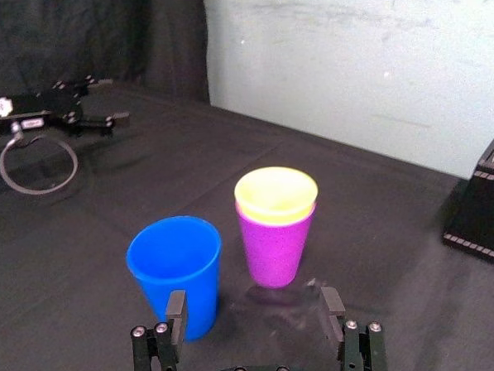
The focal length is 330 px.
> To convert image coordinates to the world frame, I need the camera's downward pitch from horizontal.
33 deg.
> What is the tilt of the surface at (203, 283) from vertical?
7 deg.
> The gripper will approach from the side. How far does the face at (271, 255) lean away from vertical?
7 deg.
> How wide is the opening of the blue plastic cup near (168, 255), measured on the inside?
6.0 centimetres.
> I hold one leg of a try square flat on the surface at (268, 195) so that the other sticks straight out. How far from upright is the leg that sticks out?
9 deg.
